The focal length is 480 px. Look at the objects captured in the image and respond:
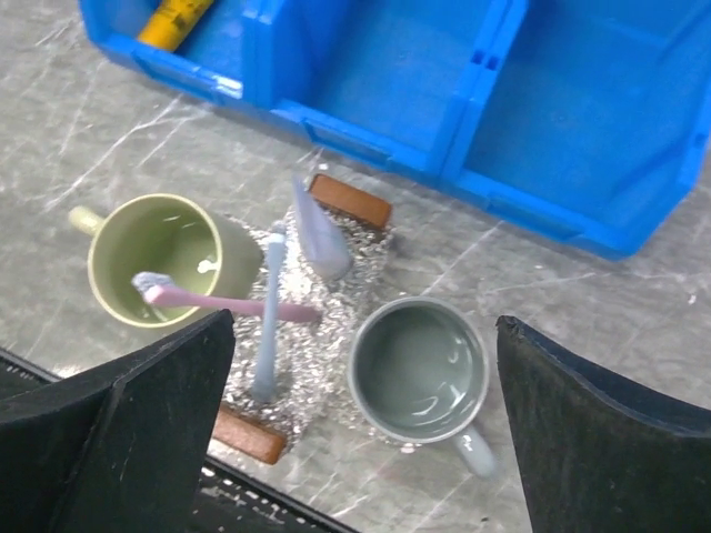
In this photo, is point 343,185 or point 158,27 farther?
point 158,27

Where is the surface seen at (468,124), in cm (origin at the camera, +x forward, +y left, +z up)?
(31.9, -7.6, 9.5)

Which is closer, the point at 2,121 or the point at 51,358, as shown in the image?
the point at 51,358

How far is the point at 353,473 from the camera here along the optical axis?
378mm

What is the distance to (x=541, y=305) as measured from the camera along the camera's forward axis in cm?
39.0

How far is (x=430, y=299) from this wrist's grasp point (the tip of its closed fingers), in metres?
0.166

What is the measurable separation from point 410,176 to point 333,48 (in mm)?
152

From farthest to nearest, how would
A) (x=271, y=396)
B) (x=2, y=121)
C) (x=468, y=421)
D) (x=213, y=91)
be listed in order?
(x=2, y=121)
(x=213, y=91)
(x=271, y=396)
(x=468, y=421)

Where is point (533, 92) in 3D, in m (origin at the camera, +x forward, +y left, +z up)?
(0.420, -0.159, 0.155)

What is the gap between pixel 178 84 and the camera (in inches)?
16.11

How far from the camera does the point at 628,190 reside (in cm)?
36.3

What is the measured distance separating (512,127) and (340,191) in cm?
18.2

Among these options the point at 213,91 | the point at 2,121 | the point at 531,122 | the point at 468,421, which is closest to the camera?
the point at 468,421

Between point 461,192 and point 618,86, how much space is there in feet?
0.630

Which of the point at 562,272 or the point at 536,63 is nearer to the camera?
the point at 562,272

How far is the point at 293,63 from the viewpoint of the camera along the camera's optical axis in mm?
379

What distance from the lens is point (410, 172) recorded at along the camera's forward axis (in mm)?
375

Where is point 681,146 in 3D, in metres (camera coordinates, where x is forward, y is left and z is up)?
(0.298, -0.211, 0.078)

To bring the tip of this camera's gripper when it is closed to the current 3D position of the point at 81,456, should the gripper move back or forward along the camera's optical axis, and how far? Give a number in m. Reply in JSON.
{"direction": "back", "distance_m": 0.071}

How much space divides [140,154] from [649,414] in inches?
17.75

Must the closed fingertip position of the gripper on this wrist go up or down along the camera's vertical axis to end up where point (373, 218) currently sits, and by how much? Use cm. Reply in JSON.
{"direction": "up", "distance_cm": 5.1}

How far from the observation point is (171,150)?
0.435m

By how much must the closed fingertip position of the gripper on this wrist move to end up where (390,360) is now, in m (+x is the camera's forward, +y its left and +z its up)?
(0.238, -0.027, -0.057)

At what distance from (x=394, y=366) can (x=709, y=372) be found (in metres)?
0.254

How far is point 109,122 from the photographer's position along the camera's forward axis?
443mm

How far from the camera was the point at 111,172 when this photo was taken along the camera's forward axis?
435mm

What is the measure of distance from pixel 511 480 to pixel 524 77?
13.48 inches
